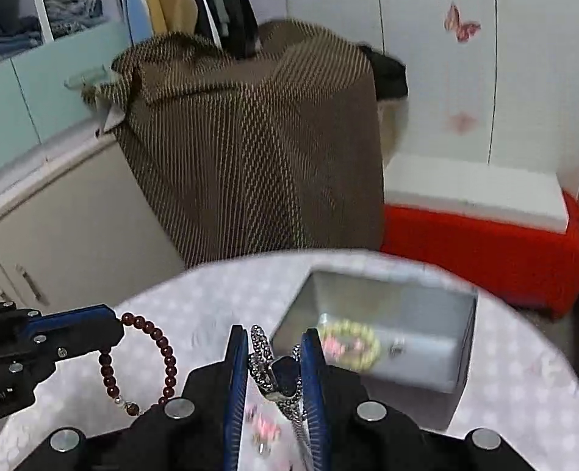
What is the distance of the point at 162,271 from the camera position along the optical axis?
1.101 m

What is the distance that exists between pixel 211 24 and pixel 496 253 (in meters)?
1.147

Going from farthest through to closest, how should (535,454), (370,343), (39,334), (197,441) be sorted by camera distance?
(370,343) > (535,454) > (39,334) > (197,441)

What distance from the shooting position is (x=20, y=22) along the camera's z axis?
0.660 m

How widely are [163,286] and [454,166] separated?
1.128 m

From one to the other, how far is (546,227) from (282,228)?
0.800 meters

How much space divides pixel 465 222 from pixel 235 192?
0.693 meters

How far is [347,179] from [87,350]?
827 mm

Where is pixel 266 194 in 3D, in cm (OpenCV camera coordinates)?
(-4.6, -8.1, 74.6)

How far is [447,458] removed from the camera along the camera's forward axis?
63 mm

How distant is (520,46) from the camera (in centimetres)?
94.0

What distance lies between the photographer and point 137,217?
0.991 meters

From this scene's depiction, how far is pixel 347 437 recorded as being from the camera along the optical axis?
6.9 centimetres

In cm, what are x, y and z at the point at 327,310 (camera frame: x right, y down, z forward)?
(3.7, 7.2, 35.6)

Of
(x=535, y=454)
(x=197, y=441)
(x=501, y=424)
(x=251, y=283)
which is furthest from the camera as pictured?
(x=251, y=283)

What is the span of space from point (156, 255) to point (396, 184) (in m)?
0.784

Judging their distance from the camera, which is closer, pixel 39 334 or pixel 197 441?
pixel 197 441

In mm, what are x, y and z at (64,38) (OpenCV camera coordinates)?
(-571, -515, 750)

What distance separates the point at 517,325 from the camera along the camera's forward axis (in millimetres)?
312

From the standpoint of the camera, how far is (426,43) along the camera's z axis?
1.100m

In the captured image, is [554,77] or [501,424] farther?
[554,77]

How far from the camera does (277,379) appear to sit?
12.7 cm

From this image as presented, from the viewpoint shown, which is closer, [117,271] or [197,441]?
[197,441]
